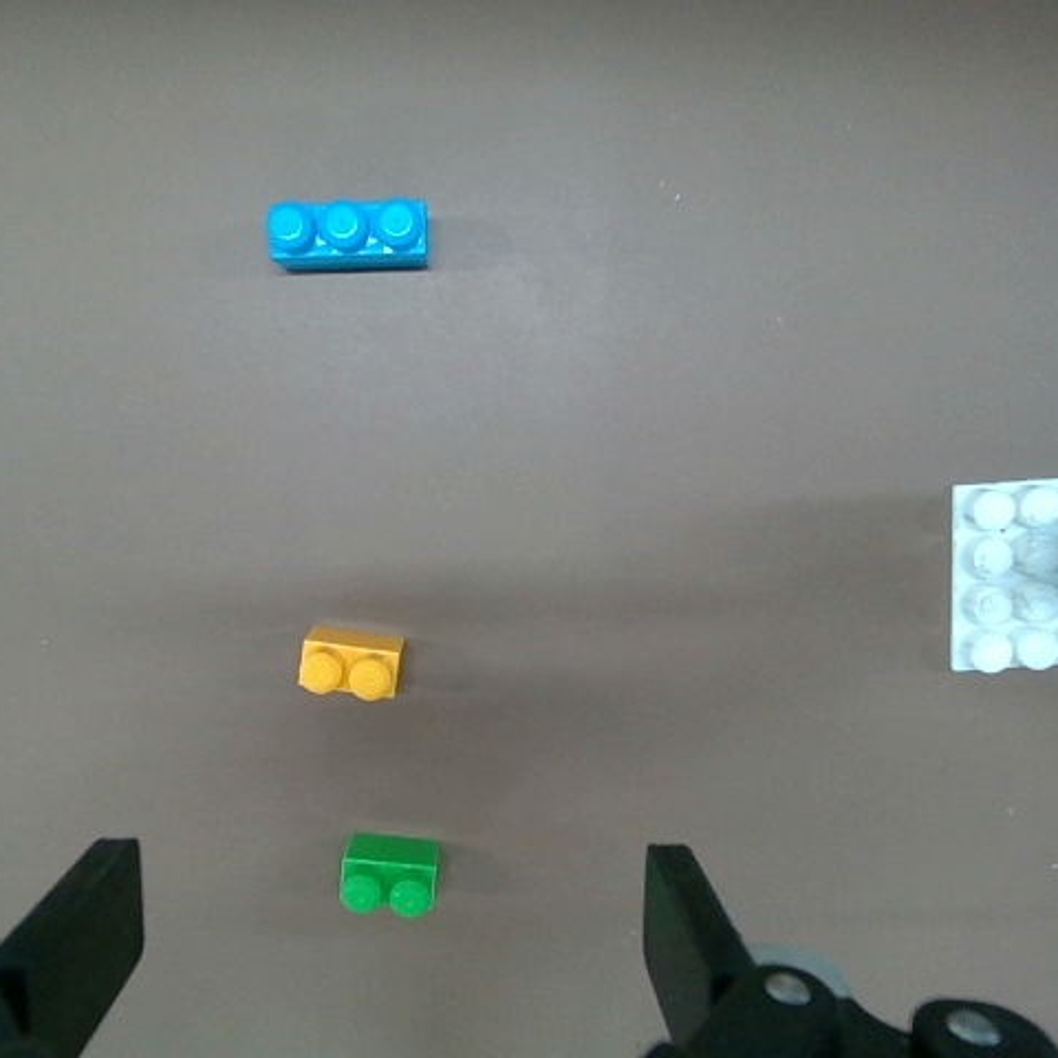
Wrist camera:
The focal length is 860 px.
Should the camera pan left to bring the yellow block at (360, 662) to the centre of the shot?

yes

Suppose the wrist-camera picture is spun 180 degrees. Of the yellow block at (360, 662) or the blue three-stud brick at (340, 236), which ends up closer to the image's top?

the yellow block

